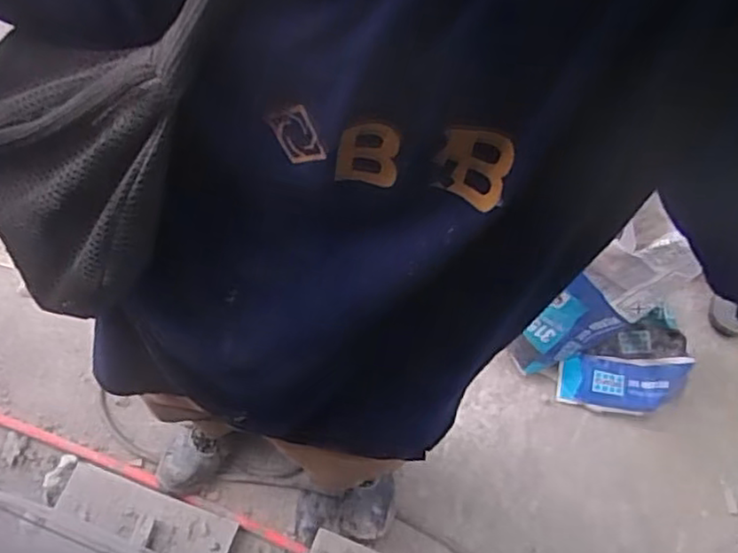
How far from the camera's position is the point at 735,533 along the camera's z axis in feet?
4.399

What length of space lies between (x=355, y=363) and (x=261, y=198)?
0.134 metres

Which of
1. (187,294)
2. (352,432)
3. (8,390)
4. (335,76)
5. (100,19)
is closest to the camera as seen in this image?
(335,76)

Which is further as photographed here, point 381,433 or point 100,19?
point 381,433

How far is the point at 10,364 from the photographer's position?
135.3 cm

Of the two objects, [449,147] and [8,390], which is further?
[8,390]

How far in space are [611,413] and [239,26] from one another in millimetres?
1395

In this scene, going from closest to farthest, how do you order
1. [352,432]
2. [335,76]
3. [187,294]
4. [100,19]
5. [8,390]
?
[335,76]
[100,19]
[187,294]
[352,432]
[8,390]

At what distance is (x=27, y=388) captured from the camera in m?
1.337

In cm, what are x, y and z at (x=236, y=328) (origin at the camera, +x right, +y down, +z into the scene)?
(-7.7, 3.0, 38.0)

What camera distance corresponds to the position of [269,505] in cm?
128.6

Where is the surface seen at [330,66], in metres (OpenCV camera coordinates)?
(-0.012, -0.068, 0.212)

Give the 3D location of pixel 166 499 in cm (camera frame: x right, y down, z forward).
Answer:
(-37.8, 41.6, 122.2)

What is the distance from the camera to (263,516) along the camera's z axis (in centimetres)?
127.4

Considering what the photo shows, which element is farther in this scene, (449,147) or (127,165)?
(127,165)

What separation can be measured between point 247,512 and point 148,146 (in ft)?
3.766

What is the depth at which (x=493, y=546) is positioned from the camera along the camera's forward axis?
128.4cm

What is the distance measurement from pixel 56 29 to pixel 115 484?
115.7cm

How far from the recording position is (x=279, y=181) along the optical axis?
27.9cm

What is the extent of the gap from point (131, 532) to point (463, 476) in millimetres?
644

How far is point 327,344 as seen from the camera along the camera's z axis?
368mm

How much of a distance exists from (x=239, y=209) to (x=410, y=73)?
0.131 m

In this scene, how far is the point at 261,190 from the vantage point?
0.956ft
